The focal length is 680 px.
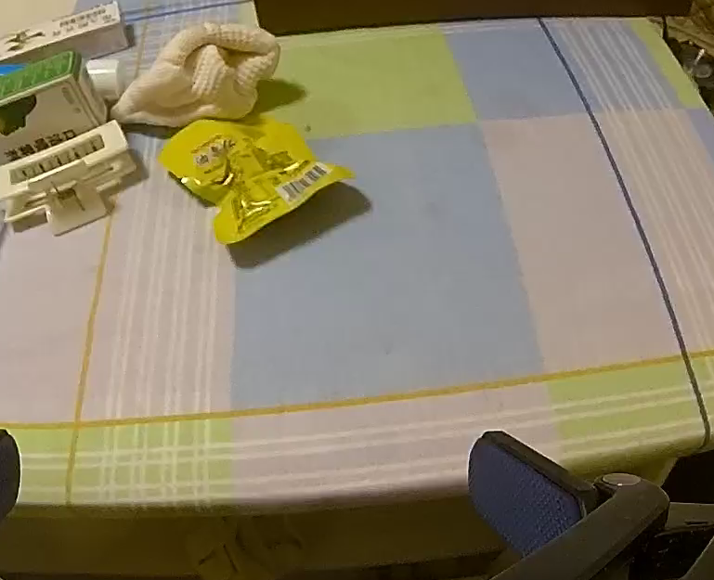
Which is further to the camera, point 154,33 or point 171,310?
point 154,33

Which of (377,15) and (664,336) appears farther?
(377,15)

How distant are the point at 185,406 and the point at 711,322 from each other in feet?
0.876

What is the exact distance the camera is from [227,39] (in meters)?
0.392

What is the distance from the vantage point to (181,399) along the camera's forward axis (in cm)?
31.7

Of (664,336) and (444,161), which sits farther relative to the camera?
(444,161)

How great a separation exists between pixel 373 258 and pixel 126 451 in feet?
0.512

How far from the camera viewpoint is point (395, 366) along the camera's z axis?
32.4 cm

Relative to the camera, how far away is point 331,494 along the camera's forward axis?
291 millimetres

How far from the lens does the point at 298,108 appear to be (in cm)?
43.2

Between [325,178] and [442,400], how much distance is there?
0.431ft

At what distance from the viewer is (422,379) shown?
0.320 meters

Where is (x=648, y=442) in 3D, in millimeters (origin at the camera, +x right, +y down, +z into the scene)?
(135, 69, 295)

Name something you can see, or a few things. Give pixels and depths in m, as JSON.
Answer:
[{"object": "white glove", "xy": [204, 70], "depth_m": 0.386}, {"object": "table", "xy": [338, 298], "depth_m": 0.347}, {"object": "white-and-blue box", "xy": [51, 32], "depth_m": 0.469}, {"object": "green carton", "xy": [13, 120], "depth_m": 0.373}, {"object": "white clip", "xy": [64, 177], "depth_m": 0.365}, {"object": "yellow snack pouch", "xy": [250, 167], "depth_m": 0.373}]

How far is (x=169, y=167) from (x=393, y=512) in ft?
0.742

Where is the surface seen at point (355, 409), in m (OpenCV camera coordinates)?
(0.000, 0.054, 0.312)

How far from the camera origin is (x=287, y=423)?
1.014 ft

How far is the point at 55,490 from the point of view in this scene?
29.0 centimetres
